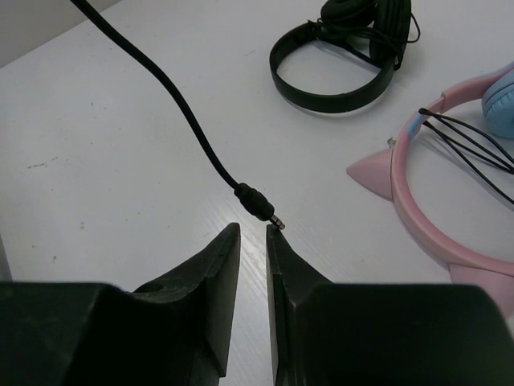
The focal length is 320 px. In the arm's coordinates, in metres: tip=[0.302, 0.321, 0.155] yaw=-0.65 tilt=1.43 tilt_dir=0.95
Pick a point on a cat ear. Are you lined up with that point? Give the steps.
Cat ear: at (370, 172)
Spot straight below the gripper: (285, 298)
Offset right in the picture ~ 0.084 m
Offset up in the picture ~ 0.108 m
Picture right, in the arm's axes = (cos(yaw), sin(yaw)) = (cos(-0.65), sin(-0.65)) = (0.796, -0.605)
Picture up, in the arm's axes = (-sin(yaw), cos(yaw)) = (0.605, 0.796)
Move = offset right * picture right + offset up * picture up = 0.084 * (0.796, -0.605) + 0.108 * (0.605, 0.796) = (0.132, 0.035) m
Target = tip + move = (0.302, 0.321) + (0.132, 0.035) = (0.434, 0.356) m
Length of the move = sqrt(0.132**2 + 0.035**2) = 0.137 m
Lined up (within 0.02 m)? 0.137 >= 0.02, so no
